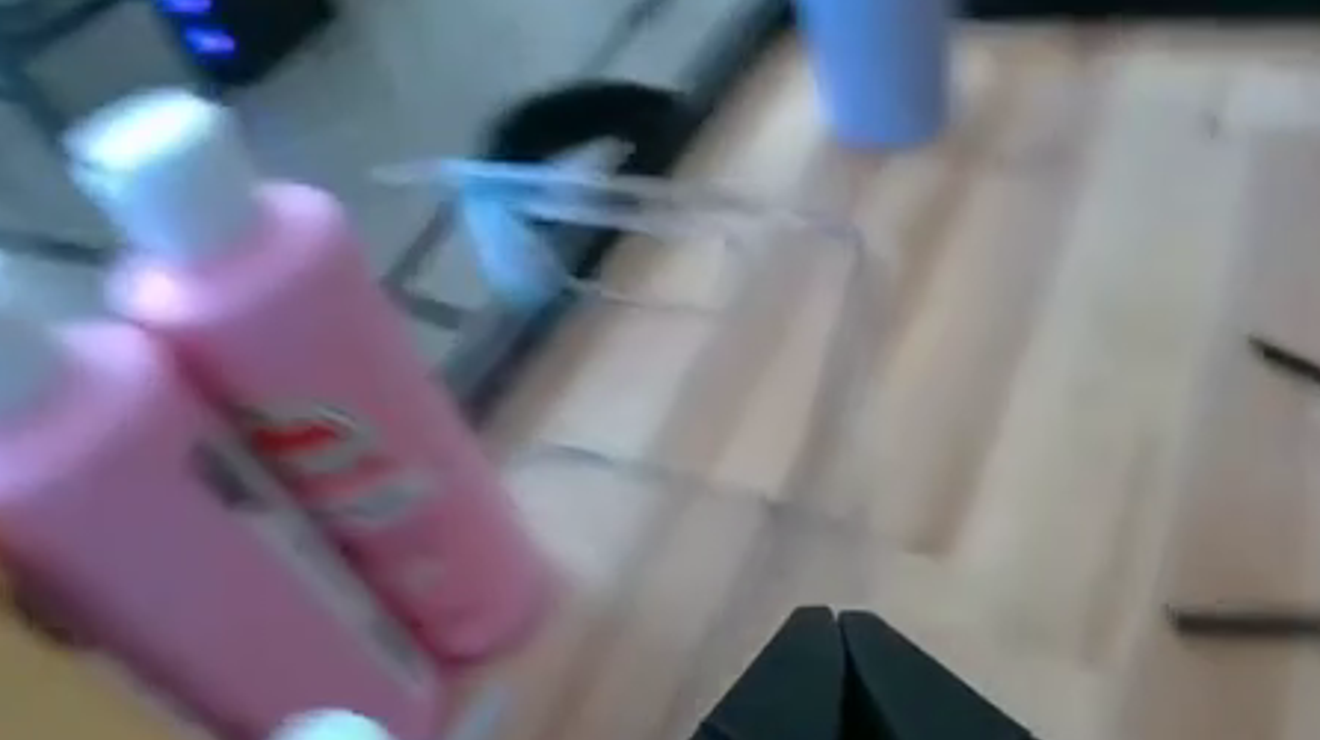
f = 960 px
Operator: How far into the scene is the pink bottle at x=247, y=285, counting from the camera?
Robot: 19.5 cm.
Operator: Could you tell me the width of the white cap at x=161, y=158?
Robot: 2.9 cm.
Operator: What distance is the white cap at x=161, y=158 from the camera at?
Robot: 18.1 cm.
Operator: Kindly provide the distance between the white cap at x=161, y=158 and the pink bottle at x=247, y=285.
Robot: 2.7 cm.
